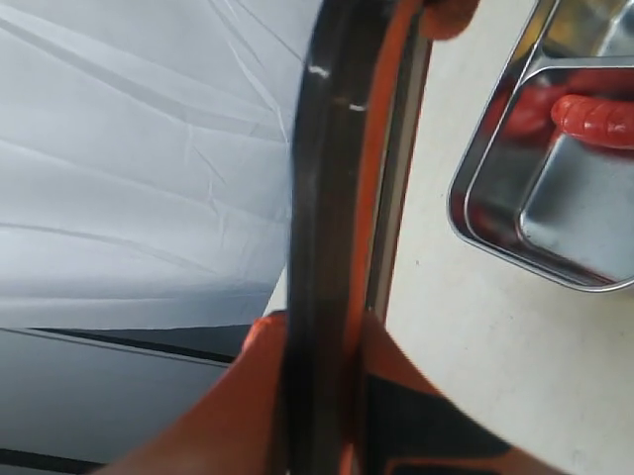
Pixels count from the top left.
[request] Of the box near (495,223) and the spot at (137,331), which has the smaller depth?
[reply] Pretty sure it's the box near (495,223).
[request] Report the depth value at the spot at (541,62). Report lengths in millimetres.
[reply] 325 millimetres from the camera.
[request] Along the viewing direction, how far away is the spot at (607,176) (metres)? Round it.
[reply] The camera is 0.31 metres from the spot at (607,176).
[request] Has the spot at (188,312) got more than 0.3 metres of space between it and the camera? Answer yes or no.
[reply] Yes.
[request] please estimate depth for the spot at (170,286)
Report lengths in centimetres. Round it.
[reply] Roughly 68 centimetres.
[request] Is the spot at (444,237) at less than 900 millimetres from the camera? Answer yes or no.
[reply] Yes.
